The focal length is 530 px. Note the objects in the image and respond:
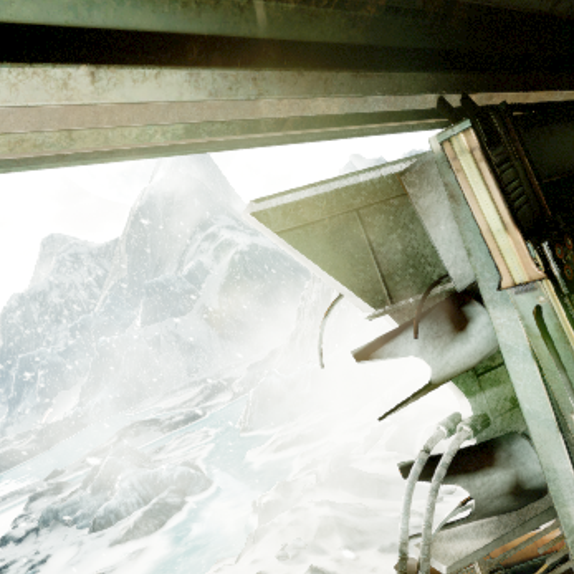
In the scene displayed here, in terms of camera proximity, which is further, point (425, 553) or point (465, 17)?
point (425, 553)

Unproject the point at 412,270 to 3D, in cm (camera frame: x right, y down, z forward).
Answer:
(63, -8, 264)

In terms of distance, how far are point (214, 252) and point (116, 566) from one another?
4982 centimetres

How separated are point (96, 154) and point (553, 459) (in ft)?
6.87

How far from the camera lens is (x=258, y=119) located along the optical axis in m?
1.46

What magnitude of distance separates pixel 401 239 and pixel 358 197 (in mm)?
298

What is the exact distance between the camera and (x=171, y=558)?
925cm

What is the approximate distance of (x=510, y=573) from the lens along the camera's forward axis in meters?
3.52

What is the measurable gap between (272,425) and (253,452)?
216 cm

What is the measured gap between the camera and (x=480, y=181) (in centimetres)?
190

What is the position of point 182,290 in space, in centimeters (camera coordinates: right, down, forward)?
(-1010, 43, 5200)

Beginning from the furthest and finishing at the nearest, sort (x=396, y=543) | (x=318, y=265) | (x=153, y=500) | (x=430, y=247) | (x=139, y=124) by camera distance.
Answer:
(x=153, y=500)
(x=396, y=543)
(x=430, y=247)
(x=318, y=265)
(x=139, y=124)

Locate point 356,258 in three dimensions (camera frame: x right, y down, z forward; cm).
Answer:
(34, -13, 255)

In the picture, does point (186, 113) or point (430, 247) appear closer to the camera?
point (186, 113)

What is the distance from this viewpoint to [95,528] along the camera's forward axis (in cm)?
1170

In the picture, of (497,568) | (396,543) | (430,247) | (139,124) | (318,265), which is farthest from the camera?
(396,543)

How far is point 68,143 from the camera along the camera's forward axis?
1162 mm

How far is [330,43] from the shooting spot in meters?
1.49

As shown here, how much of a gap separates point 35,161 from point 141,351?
45.7m

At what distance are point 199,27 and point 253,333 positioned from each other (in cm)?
4603

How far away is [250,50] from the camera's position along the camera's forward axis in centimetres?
134

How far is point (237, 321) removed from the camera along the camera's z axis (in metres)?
47.8

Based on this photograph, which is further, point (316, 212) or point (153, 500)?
point (153, 500)
